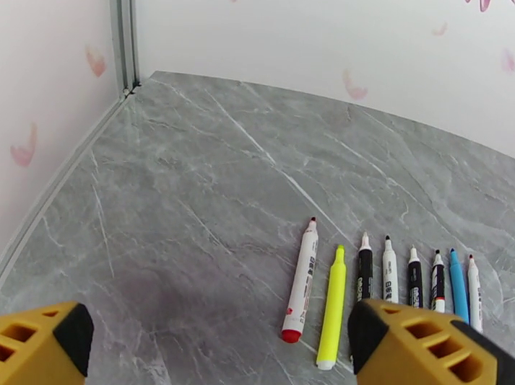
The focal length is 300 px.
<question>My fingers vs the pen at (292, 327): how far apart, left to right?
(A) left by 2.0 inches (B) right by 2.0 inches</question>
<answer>B</answer>
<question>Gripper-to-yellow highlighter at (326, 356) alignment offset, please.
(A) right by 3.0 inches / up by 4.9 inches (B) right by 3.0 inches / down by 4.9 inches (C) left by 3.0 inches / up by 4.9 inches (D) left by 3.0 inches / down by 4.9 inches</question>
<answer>B</answer>
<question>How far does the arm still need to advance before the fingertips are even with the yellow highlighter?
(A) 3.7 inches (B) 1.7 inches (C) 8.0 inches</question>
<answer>B</answer>
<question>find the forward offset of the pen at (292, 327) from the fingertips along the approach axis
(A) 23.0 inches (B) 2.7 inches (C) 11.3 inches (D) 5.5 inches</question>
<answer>B</answer>
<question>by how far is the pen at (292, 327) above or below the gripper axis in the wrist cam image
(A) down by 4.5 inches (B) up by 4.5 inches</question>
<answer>A</answer>
